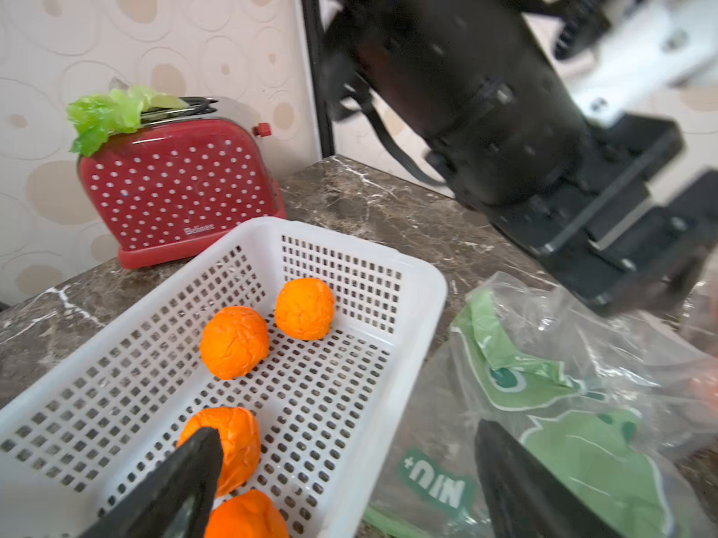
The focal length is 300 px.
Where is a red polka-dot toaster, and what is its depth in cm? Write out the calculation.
Pixel: (180, 186)
Endpoints: (100, 218), (260, 153)
Size in the image = sqrt((260 - 100)**2 + (218 - 153)**2) = 173 px
Actual size ~ 24.5 cm
Depth = focal length * actual size / size in the image = 300 * 24.5 / 173 = 42.5 cm
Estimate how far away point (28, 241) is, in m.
0.504
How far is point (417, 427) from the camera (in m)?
0.295
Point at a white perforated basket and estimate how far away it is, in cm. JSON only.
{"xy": [426, 298], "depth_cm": 29.8}
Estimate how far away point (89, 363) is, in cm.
27.2
